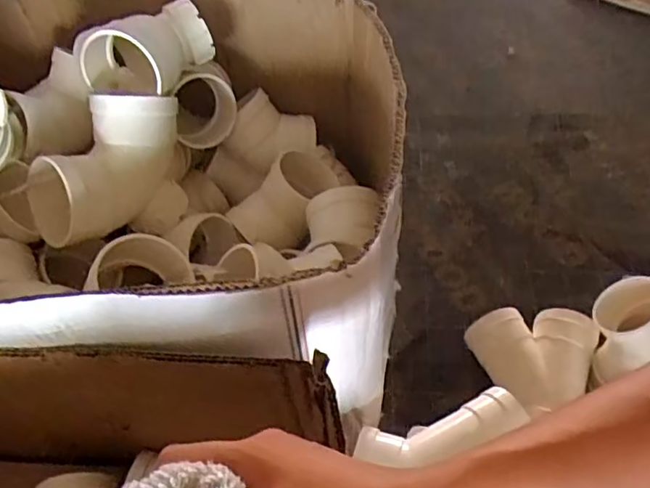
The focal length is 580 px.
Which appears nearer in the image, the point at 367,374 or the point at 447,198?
the point at 367,374

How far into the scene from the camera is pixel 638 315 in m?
0.697

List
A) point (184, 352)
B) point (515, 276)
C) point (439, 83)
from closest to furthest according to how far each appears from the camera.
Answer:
point (184, 352) → point (515, 276) → point (439, 83)

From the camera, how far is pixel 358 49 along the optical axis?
0.682m

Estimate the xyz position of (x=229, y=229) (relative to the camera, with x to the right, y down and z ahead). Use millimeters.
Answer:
(-105, -16, 636)

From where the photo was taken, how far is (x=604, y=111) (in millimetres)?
1283

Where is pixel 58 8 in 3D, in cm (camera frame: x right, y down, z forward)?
(-32.1, -28.4, 69.5)

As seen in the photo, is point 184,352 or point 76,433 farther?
point 76,433

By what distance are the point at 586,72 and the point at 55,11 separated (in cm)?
111.5

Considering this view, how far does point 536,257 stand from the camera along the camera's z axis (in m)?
0.950

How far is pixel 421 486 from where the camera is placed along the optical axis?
0.287m

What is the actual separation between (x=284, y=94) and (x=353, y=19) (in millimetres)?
170

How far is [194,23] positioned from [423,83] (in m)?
0.920

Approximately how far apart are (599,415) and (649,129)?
3.467 ft

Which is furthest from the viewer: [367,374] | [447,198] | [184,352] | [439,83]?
[439,83]

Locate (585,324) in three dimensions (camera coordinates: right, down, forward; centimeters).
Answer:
(34.2, 10.6, 75.6)

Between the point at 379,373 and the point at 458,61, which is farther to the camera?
the point at 458,61

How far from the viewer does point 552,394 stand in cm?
68.5

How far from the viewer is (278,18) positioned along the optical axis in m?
0.666

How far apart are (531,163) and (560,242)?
0.187 m

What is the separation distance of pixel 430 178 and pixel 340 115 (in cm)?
31.3

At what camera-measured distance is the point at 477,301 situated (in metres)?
0.903

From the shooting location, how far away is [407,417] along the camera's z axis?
0.810 m
